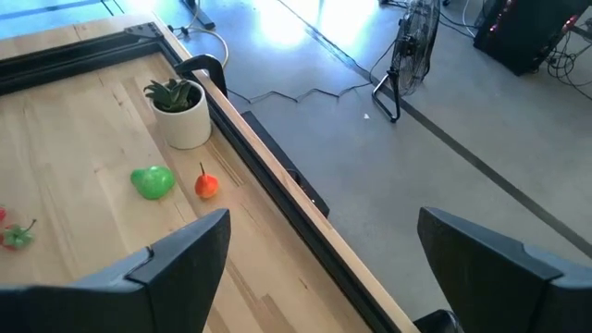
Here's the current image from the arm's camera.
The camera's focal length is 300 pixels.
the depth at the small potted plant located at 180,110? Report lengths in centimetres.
It's roughly 42.6 cm from the lens.
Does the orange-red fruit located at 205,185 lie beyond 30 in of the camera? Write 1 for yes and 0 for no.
0
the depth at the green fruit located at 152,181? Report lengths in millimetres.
That's 398 mm.
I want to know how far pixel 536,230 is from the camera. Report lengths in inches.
Its depth is about 55.7 in.
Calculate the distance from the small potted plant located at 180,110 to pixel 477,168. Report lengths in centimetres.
It comes to 165.2 cm.
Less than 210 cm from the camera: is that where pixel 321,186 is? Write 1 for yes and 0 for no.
1
